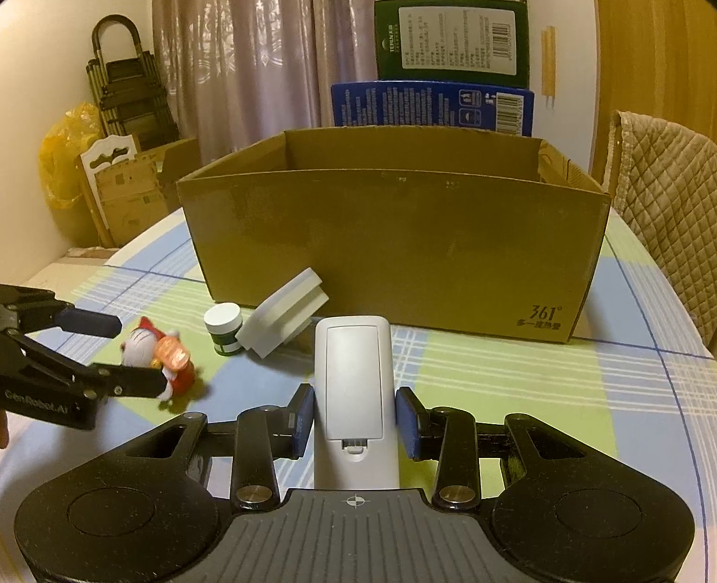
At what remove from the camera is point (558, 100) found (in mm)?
704

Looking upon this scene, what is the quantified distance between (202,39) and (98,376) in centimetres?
189.6

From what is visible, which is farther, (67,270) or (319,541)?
(67,270)

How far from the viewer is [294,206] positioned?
0.241 m

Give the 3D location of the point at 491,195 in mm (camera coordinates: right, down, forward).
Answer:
(82, -61, 199)

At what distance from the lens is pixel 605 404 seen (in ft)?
0.629

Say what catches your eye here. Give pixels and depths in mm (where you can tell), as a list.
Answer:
- quilted chair (666, 213)
- white remote control (354, 388): 136 mm
- yellow bag (65, 166)
- open cardboard box (392, 232): 233 mm

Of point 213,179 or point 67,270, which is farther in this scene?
point 67,270

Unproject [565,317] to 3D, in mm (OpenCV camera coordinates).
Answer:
(160, 18, 233)

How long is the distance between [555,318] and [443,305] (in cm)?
9.1

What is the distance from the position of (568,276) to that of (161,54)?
221.9 cm

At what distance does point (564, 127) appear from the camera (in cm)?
68.0

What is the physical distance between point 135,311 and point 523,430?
1.244 ft

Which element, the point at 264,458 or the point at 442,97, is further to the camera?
the point at 442,97

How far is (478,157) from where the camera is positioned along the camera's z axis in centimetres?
37.3

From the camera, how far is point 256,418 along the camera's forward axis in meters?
0.084

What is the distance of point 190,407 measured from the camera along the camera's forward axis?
21.8cm

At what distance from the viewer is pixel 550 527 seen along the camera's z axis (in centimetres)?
4.1
